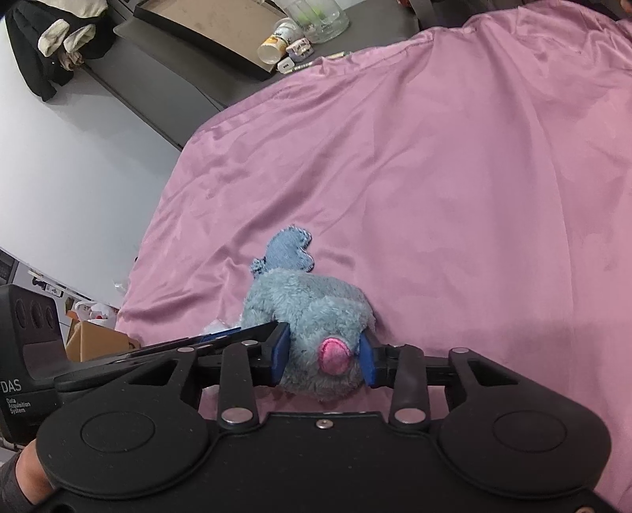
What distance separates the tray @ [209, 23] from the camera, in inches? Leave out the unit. 20.8
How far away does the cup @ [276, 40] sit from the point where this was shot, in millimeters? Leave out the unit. 558
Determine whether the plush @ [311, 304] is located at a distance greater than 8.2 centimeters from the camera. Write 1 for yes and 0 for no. 1
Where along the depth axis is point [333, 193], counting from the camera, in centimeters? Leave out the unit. 26.3
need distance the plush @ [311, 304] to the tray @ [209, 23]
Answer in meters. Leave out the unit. 0.788
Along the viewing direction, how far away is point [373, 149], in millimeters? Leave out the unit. 256
